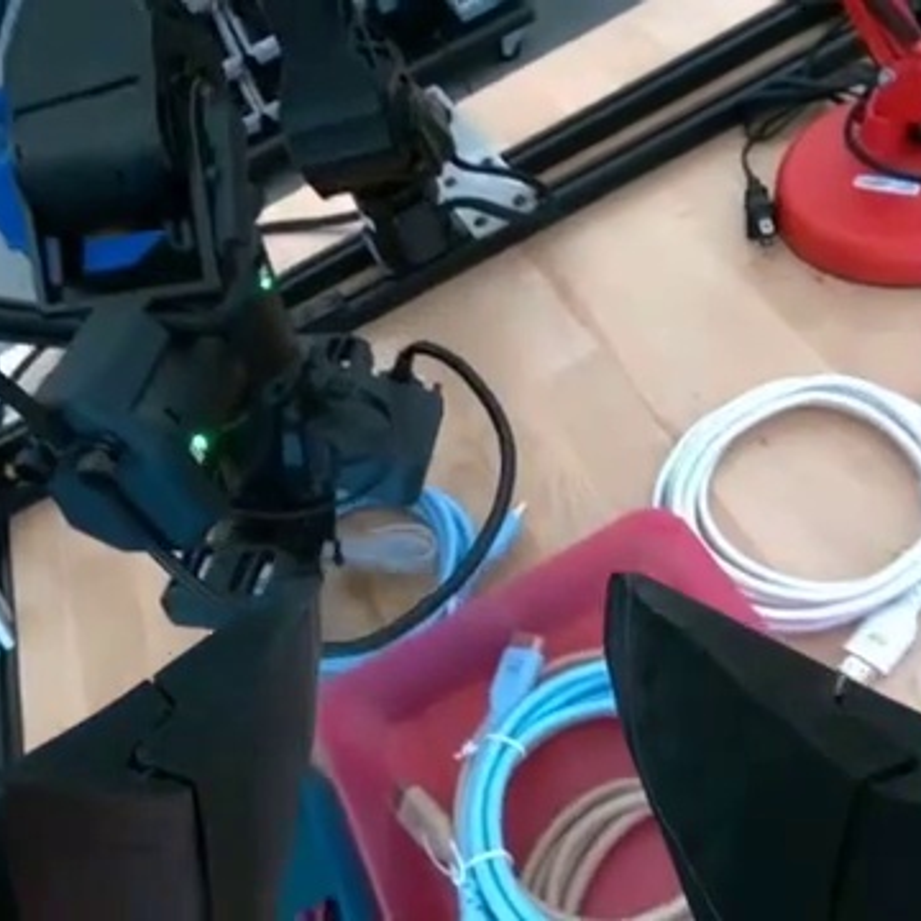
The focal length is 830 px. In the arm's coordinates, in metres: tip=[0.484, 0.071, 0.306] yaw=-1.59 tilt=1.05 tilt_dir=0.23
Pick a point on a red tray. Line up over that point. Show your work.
Red tray: pixel (402, 707)
Where the gripper would land: below the image
Offset right in the image ≈ -0.117 m
Offset up in the image ≈ 0.099 m
Image right, in the arm's axes = (cos(yaw), sin(yaw)) = (cos(-1.59), sin(-1.59)) = (-0.019, -1.000)
Image up, in the arm's axes = (-sin(yaw), cos(yaw)) = (1.000, -0.019)
Move = offset right × image right + offset up × image up = -0.117 × (-0.019, -1.000) + 0.099 × (1.000, -0.019) = (0.101, 0.115) m
New position = tip + move = (0.484, 0.071) + (0.101, 0.115) = (0.585, 0.186) m
Length of the move = √(0.101² + 0.115²) = 0.153 m
Already lined up (within 0.02 m)? 0.153 ≥ 0.02, so no
